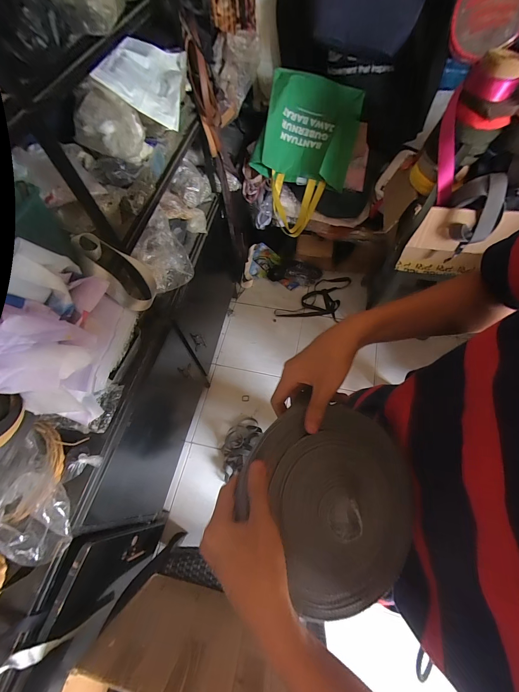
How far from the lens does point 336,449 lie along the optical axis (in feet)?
0.950

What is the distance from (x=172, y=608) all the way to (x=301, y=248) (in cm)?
145.0

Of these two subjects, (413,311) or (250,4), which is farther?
(250,4)

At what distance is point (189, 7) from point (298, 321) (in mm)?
1172

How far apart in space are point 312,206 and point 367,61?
0.480 m

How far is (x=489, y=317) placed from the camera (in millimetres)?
332

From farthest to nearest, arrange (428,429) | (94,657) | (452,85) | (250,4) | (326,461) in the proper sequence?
(452,85) → (250,4) → (94,657) → (428,429) → (326,461)

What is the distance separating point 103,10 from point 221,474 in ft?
4.349

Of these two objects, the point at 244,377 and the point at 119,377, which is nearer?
the point at 119,377

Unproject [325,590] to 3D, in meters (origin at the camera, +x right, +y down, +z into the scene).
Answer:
(0.063, 0.233, 0.274)

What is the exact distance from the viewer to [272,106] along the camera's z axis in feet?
3.671

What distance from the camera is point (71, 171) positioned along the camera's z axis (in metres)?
0.470

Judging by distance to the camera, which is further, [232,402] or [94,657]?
[232,402]

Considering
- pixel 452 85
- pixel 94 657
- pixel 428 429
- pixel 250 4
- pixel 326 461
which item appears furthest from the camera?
pixel 452 85

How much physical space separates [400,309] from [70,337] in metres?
0.504

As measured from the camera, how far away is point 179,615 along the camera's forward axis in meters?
0.696

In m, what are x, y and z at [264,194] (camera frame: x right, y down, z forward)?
(0.021, -0.683, 1.296)

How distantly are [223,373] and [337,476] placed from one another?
3.929ft

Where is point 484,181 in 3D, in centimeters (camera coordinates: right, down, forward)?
(61.4, -44.9, 78.3)

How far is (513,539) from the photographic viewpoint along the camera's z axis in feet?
0.624

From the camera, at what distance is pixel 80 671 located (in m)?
0.503

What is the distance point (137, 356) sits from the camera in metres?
0.792

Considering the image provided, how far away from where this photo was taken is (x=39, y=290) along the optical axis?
0.470 meters
